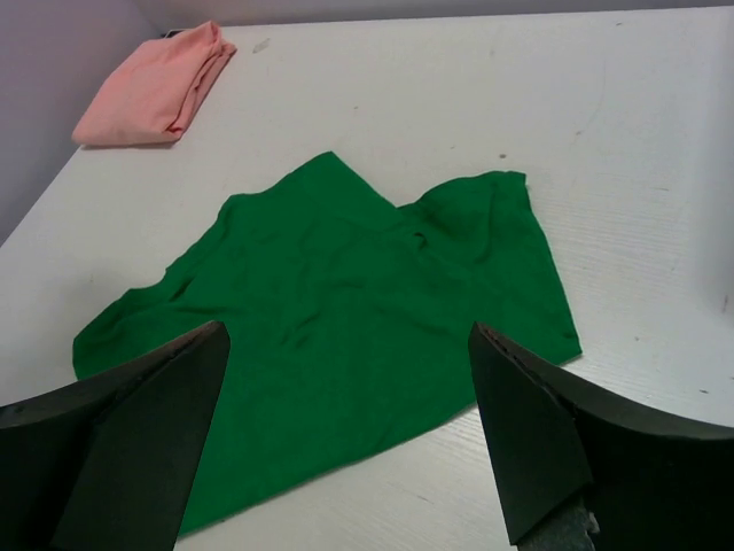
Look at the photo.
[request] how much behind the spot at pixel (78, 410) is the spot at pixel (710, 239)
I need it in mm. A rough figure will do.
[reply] The gap is 272 millimetres.
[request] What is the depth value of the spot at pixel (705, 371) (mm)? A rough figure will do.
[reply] Maybe 308 millimetres.
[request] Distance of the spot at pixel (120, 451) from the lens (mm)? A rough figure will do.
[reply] The camera is 84 millimetres from the spot at pixel (120, 451).
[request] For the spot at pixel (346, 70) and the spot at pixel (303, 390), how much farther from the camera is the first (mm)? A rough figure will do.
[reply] The spot at pixel (346, 70) sits 203 millimetres further back.
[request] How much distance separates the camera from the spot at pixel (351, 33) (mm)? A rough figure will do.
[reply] The spot at pixel (351, 33) sits about 643 millimetres away.
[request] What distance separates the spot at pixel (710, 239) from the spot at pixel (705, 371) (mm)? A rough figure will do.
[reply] Around 108 millimetres.
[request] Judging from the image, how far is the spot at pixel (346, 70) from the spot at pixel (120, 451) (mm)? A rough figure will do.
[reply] Around 611 millimetres, point to point.
